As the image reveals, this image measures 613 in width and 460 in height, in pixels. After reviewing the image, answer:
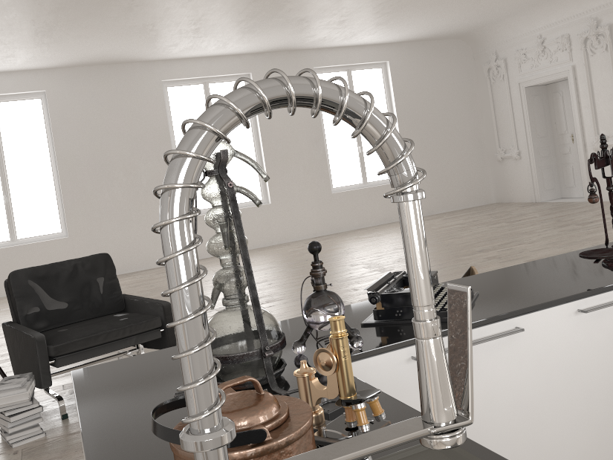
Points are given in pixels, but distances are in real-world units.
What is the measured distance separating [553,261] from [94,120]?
10.5 metres

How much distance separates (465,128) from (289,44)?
4.71 metres

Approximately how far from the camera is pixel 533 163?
13652 mm

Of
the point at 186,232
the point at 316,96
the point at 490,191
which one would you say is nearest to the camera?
the point at 186,232

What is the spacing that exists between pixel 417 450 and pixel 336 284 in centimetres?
667

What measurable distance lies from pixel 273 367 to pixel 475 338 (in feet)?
2.12

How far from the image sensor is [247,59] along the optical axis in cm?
1278

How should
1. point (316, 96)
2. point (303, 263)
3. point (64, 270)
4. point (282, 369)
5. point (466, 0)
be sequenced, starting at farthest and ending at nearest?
point (466, 0), point (303, 263), point (64, 270), point (282, 369), point (316, 96)

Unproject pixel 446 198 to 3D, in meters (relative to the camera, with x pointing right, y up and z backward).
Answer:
(3.12, 0.71, -14.59)

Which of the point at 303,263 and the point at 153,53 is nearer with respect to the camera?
the point at 303,263

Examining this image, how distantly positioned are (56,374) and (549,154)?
458 inches

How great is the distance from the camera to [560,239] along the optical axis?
862 centimetres

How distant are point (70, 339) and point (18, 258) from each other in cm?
774

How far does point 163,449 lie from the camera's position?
53.2 inches

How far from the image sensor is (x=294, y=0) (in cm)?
921

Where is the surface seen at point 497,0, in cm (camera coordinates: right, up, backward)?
(333, 399, -1119)

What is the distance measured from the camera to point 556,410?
207cm

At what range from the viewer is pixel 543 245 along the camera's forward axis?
27.4 feet

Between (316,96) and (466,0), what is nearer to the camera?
(316,96)

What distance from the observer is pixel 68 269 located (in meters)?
5.22

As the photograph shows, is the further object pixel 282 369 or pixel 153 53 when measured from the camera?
pixel 153 53

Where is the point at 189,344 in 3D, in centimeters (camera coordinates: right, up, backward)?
(-7, -6, -38)

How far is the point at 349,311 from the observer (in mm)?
2332
